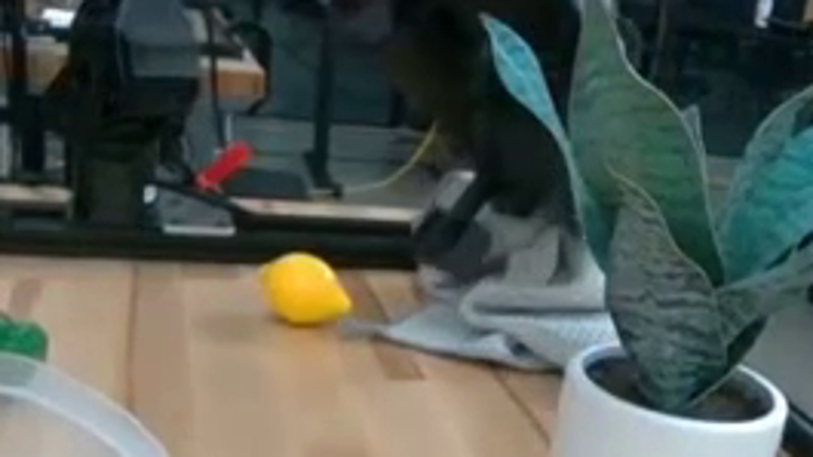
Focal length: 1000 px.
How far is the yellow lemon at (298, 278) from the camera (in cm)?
63.6
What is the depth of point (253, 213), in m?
0.774
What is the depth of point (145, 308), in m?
0.631
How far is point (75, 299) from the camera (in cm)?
62.5
